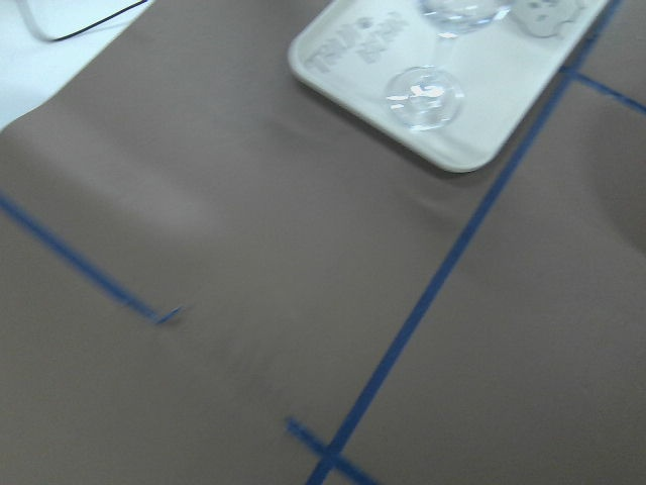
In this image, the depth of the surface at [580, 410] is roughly 34.6 cm.
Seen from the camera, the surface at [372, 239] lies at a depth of 39.5 cm.
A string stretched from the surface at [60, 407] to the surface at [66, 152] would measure 22.3 cm.
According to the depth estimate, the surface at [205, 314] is 37.3 cm from the camera.
